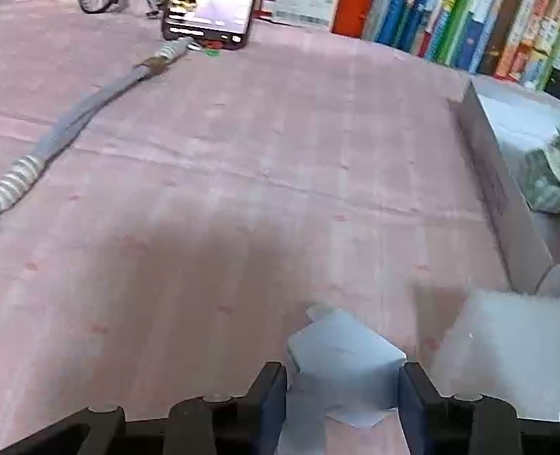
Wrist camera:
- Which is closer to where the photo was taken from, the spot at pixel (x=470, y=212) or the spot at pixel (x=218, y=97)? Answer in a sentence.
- The spot at pixel (x=470, y=212) is closest.
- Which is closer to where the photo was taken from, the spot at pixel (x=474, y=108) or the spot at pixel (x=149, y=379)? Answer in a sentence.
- The spot at pixel (x=149, y=379) is closest.
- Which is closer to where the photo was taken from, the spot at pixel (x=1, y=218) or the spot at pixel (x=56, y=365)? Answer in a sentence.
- The spot at pixel (x=56, y=365) is closest.
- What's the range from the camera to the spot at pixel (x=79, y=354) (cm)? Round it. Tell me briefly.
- Maybe 18 cm.
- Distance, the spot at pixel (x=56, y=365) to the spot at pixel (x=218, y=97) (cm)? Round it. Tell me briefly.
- Best guess: 22 cm.
